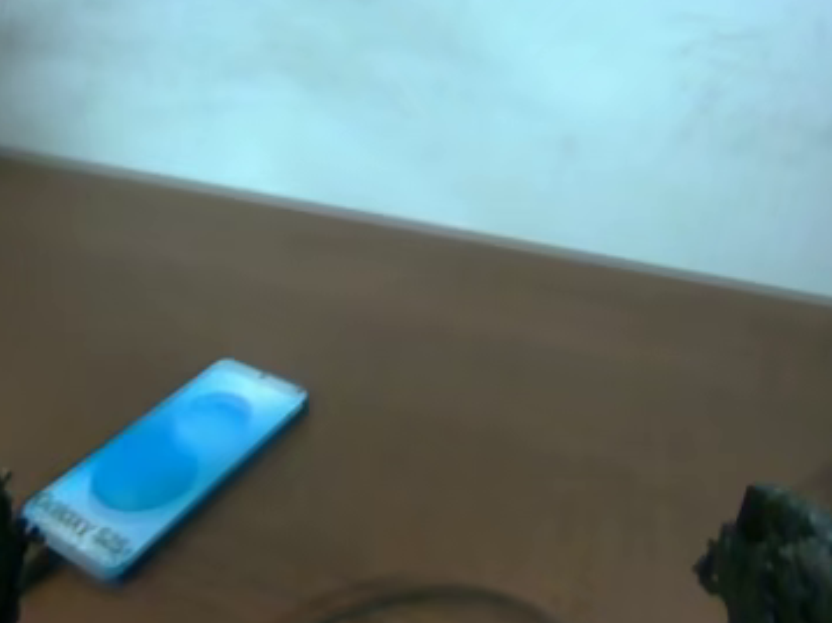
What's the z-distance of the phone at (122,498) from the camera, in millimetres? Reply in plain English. Seen from the camera, the phone at (122,498) lies at a depth of 385 mm.
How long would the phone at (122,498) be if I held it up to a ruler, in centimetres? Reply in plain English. The true length of the phone at (122,498), not its pixel size, is 15.5 cm.
